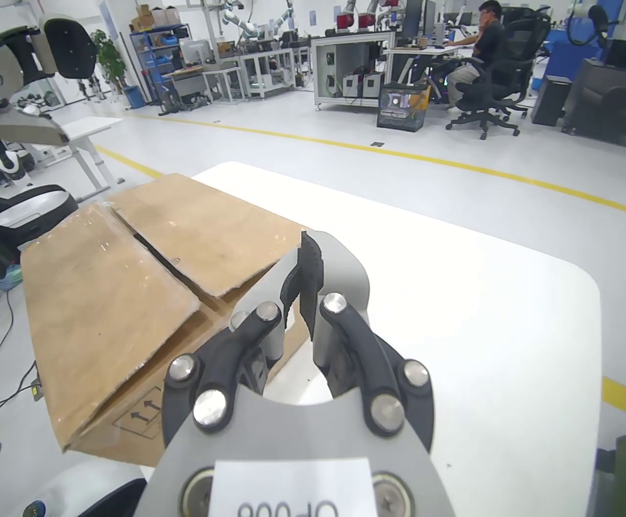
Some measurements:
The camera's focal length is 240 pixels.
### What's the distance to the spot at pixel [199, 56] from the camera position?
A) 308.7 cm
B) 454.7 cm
B)

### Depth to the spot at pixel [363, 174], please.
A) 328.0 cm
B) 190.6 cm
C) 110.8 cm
B)

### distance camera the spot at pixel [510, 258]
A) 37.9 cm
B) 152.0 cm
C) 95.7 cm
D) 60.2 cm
A)

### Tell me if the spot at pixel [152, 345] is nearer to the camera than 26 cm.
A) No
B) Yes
B)

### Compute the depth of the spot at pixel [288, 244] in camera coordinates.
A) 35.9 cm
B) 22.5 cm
B)

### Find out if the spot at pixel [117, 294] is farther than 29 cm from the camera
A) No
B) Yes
A)

